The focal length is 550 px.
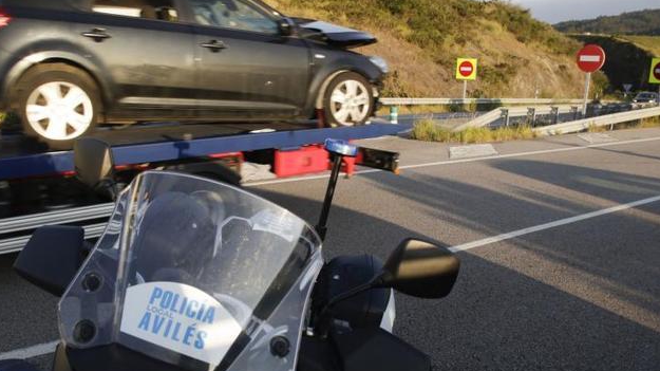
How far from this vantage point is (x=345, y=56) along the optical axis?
20.6 feet

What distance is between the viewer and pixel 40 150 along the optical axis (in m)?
4.67

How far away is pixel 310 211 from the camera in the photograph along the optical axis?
6.78 metres

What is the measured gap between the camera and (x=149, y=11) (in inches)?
212

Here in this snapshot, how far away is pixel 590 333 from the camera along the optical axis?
4.01 meters

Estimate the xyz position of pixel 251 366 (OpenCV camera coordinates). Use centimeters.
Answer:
(-20, 47, 144)

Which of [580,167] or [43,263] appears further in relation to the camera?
[580,167]

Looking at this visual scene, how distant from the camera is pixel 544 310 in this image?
4.34 meters

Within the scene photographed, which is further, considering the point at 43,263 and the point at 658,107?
the point at 658,107

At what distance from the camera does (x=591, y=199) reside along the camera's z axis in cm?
800

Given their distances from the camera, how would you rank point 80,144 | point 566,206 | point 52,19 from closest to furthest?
point 80,144 < point 52,19 < point 566,206

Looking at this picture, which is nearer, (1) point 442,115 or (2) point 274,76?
(2) point 274,76

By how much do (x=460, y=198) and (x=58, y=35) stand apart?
540 cm

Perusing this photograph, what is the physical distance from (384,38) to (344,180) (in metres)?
21.2

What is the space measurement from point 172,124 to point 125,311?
4.97m

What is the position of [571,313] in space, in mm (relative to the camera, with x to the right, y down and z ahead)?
(1880, 992, 4312)

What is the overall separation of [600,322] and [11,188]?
4.71m

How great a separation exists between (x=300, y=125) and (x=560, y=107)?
1542cm

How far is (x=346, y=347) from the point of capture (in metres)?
1.62

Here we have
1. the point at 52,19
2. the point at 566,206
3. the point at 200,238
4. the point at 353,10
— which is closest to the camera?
the point at 200,238

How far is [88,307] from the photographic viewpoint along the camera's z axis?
158 centimetres

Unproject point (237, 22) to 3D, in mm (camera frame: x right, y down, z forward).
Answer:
(-978, -1711, 5718)

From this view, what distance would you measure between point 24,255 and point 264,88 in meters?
4.02
